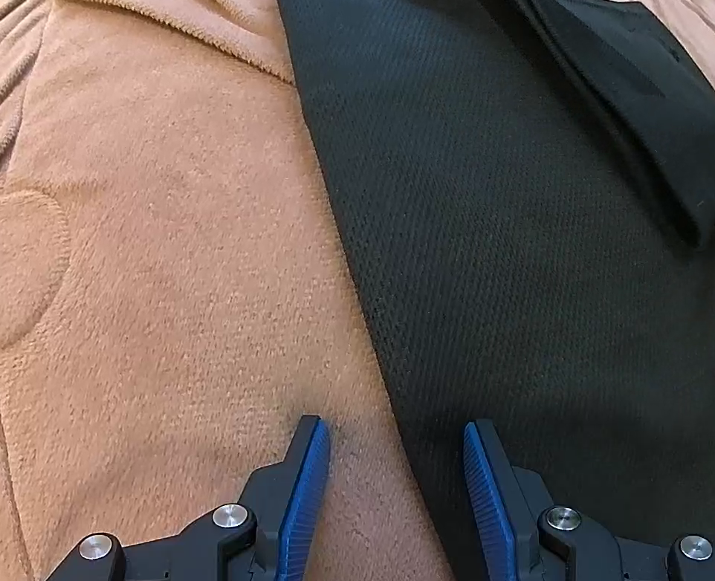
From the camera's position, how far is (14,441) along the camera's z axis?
0.298 ft

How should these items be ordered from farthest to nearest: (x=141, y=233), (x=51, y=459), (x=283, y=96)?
(x=283, y=96) → (x=141, y=233) → (x=51, y=459)

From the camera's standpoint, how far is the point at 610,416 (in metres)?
0.12

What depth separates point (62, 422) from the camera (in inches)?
3.76

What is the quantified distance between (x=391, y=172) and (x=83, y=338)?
99 millimetres

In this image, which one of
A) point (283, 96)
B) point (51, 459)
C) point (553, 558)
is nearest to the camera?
point (553, 558)

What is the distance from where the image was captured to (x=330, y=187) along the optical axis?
0.13m

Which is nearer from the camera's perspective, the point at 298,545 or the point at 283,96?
the point at 298,545

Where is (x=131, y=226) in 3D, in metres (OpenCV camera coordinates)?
(-0.063, -0.018, 0.116)

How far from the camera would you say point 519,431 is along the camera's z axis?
4.52 inches

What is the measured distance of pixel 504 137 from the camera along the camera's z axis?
0.481ft

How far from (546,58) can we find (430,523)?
176 mm

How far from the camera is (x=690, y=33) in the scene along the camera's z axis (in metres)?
0.24

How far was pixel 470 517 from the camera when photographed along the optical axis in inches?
4.11

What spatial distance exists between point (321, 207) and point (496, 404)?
0.07 meters

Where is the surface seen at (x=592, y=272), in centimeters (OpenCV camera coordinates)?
(7.7, -0.7, 13.6)

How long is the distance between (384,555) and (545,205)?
0.384 ft

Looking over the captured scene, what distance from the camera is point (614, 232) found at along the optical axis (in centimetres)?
14.4

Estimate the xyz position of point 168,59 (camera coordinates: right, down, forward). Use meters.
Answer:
(-0.069, -0.083, 0.140)

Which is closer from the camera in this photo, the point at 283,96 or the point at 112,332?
the point at 112,332

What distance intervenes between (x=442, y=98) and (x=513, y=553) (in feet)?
0.45

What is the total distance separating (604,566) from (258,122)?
0.477 feet

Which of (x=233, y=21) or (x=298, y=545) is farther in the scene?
(x=233, y=21)
